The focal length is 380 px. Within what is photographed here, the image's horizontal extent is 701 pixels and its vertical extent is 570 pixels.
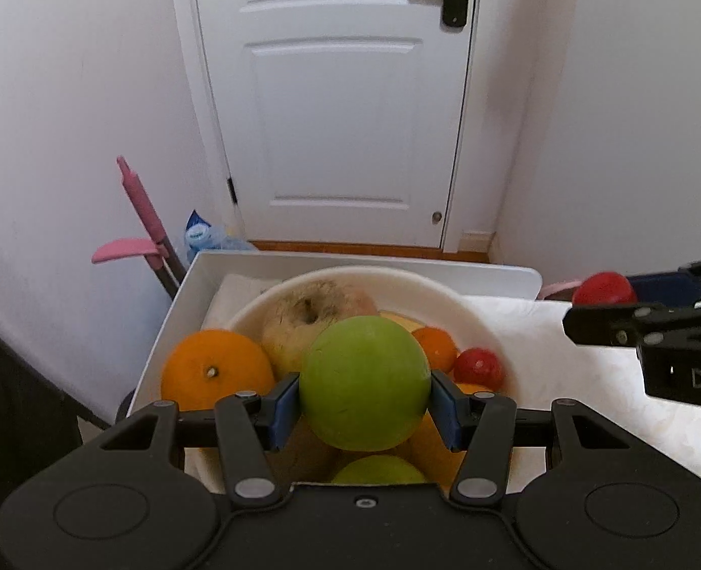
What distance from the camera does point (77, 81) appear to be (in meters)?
0.52

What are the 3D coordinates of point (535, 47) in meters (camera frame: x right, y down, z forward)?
(0.495, -0.654, 0.790)

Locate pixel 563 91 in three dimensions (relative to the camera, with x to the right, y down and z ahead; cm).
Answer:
(48.8, -45.5, 69.2)

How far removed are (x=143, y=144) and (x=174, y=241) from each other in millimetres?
320

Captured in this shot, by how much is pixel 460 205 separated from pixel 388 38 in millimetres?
620

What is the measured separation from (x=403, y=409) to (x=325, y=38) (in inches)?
40.62

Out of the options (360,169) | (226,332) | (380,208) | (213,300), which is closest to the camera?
(226,332)

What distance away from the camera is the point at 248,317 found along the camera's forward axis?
23.9cm

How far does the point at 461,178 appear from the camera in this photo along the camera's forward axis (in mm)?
1160

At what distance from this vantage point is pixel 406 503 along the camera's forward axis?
0.187 feet

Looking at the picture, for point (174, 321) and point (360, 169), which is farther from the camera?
point (360, 169)

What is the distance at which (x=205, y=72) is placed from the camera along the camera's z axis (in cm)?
94.0

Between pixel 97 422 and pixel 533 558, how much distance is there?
1.885 ft

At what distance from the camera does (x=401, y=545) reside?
4.7cm

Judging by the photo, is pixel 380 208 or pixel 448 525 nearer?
pixel 448 525

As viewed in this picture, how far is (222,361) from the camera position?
0.17m

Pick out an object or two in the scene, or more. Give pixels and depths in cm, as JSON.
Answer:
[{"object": "white tray", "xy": [493, 275], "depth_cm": 26.9}, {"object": "white bowl", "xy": [458, 313], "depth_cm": 24.8}, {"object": "table", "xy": [641, 412], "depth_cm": 21.2}, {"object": "pale brownish apple", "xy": [311, 315], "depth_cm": 20.3}, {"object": "small red fruit", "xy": [478, 365], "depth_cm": 20.6}, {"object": "green apple", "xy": [364, 383], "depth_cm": 11.7}]

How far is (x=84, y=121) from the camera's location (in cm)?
57.8
